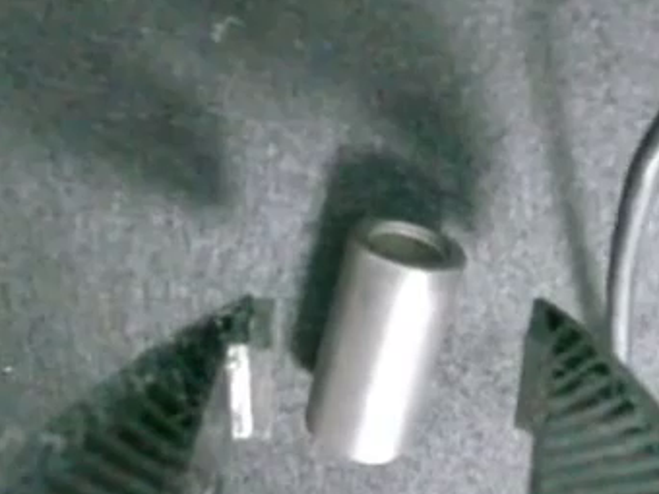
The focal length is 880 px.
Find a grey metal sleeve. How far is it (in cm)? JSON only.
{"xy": [384, 343], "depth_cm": 16.8}
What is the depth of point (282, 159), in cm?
17.8
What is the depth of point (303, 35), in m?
0.169
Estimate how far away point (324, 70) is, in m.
0.171
